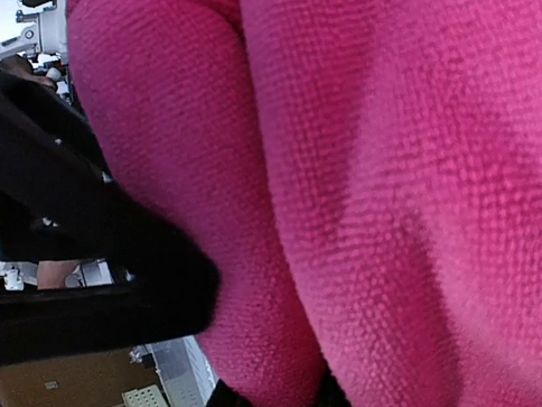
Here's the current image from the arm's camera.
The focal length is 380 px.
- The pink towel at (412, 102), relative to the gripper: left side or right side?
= right
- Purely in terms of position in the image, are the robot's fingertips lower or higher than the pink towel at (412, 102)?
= lower
